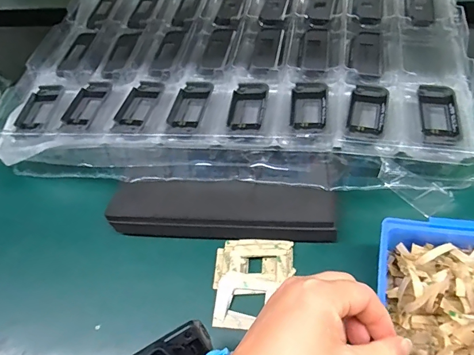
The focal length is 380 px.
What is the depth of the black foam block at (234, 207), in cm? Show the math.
Edge pixels: (106, 206), (336, 213)
Actual span ≈ 22.0 cm
Span in pixels = √((336 - 106)² + (213 - 206)²) = 230 px
Depth = focal length · actual span / span in pixels = 380 · 22.0 / 230 = 36.3 cm
